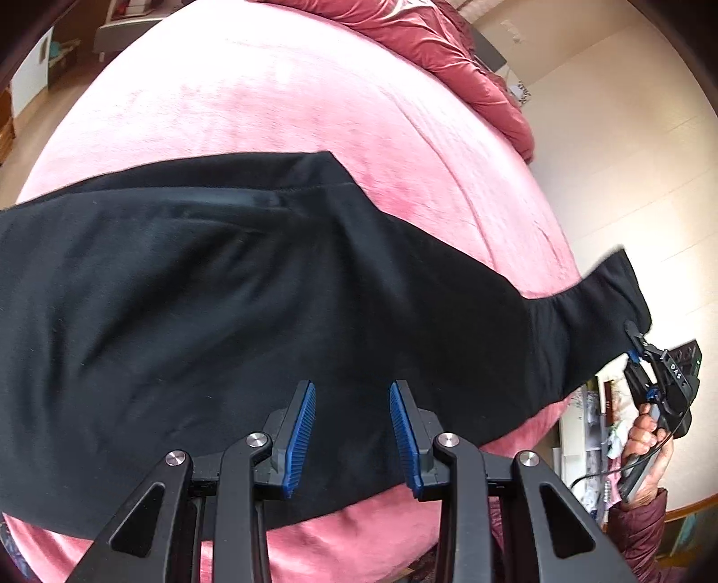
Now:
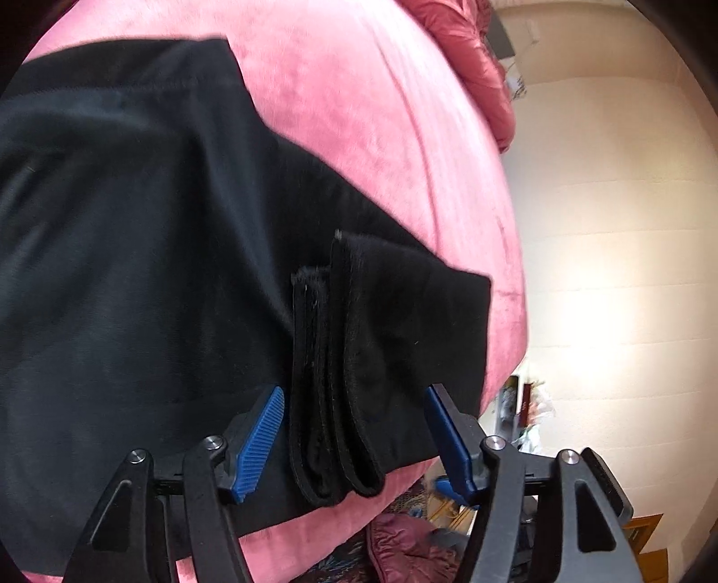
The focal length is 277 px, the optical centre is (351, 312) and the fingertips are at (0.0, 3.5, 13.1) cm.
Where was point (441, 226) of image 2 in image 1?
[494, 251]
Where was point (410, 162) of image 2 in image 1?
[458, 206]
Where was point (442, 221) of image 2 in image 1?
[494, 247]
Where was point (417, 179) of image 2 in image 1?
[467, 218]
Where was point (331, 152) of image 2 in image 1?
[406, 215]
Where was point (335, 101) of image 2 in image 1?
[395, 174]
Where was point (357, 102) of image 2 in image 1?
[409, 169]
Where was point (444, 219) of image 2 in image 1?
[494, 244]
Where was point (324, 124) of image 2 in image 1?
[395, 195]
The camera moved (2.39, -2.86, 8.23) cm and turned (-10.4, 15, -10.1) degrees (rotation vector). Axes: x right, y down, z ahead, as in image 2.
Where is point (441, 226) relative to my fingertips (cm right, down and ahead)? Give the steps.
Same point in image 1: (494, 251)
Lens distortion: too large to triangulate
Depth by eye ≈ 28.8 cm
Right of the camera ≈ 10.2 cm
Down from the camera ≈ -9.6 cm
Offset = (right, down, depth) − fingertips = (10.2, -9.6, 28.8) − (0.0, 3.5, 13.1) = (10.2, -13.1, 15.7) cm
Between the fingers? no
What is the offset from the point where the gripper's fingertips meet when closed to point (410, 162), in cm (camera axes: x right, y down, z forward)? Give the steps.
Same point in image 1: (458, 206)
Lens distortion: too large to triangulate
Depth by eye ≈ 24.7 cm
Right of the camera ≈ 6.1 cm
Down from the camera ≈ -15.2 cm
Offset = (right, down, depth) − fingertips = (6.1, -15.2, 24.7) − (0.0, 3.5, 13.1) = (6.1, -18.7, 11.6) cm
Between the fingers? no
